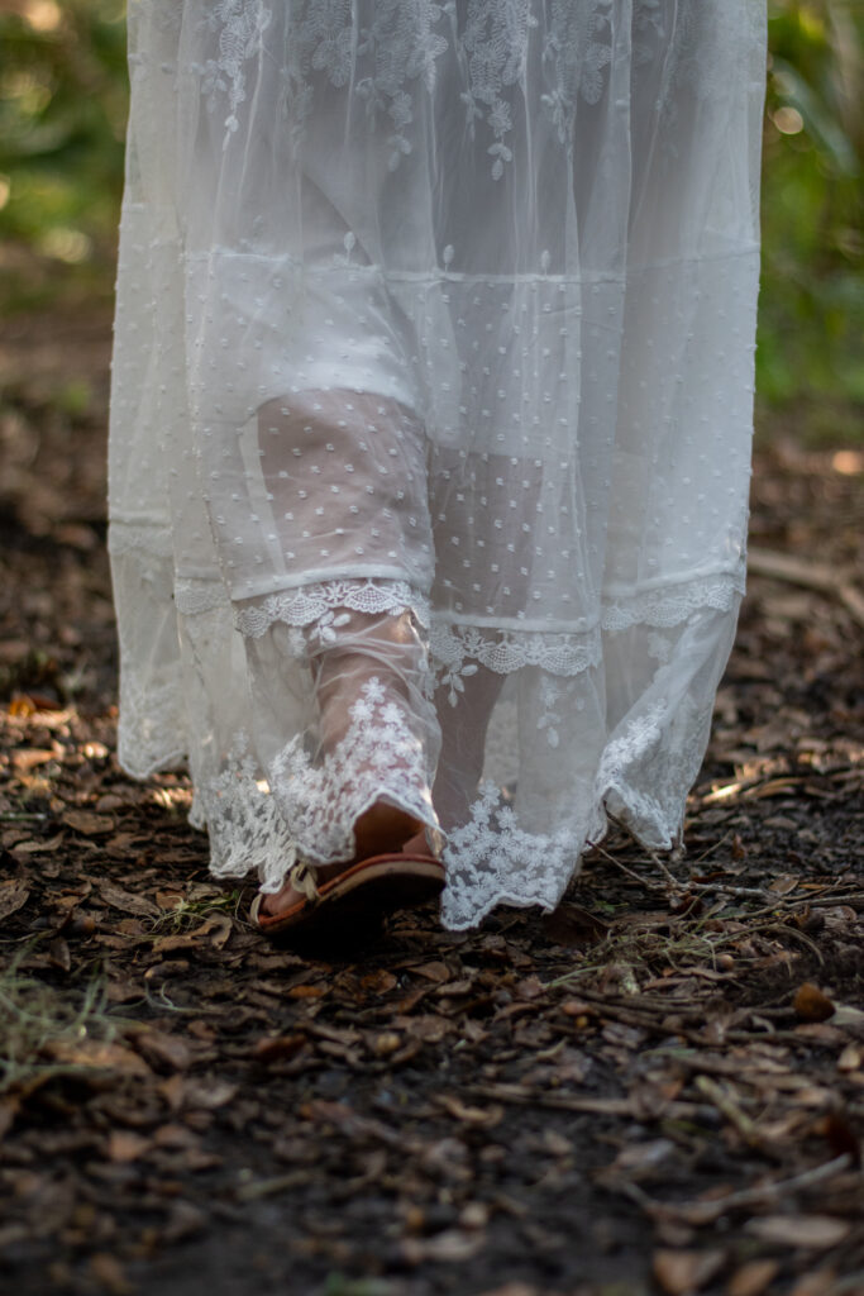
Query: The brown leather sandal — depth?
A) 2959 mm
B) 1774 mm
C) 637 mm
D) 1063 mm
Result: D)
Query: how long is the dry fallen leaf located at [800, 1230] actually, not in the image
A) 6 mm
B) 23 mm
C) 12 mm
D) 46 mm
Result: D)
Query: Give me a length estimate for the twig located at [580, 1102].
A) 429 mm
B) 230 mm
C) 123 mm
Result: C)
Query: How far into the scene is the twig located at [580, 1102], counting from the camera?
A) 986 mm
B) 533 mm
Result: A)
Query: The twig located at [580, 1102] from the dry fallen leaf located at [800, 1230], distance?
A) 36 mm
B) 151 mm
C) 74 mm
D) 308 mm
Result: B)
